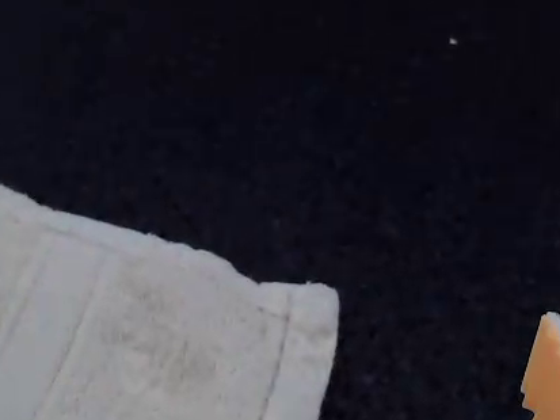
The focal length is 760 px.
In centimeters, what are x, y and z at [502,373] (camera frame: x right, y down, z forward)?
(5.9, 4.3, 18.7)

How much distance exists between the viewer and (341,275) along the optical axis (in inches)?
8.17

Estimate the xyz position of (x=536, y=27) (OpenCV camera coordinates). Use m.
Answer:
(0.102, -0.072, 0.272)

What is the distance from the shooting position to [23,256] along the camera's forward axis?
20.9 cm

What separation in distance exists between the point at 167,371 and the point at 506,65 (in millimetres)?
163

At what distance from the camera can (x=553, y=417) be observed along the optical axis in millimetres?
112

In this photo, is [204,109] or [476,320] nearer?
[476,320]

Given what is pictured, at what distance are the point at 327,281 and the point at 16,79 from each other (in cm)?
14.4

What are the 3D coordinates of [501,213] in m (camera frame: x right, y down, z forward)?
(0.067, 0.001, 0.218)

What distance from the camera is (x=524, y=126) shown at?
0.240m

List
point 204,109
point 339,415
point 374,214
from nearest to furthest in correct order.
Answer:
1. point 339,415
2. point 374,214
3. point 204,109

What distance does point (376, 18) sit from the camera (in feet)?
0.905

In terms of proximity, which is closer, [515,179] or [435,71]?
[515,179]

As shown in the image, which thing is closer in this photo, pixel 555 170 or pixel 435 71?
pixel 555 170

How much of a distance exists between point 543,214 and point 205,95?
119 mm

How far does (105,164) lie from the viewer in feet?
0.775

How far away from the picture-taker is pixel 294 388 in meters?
0.184

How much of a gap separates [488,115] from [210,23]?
109mm

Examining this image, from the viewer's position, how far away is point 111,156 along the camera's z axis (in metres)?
0.238

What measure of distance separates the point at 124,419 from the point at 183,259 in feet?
0.159

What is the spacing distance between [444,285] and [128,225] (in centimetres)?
9.4

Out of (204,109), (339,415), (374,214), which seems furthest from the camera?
(204,109)

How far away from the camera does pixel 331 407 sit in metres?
0.184
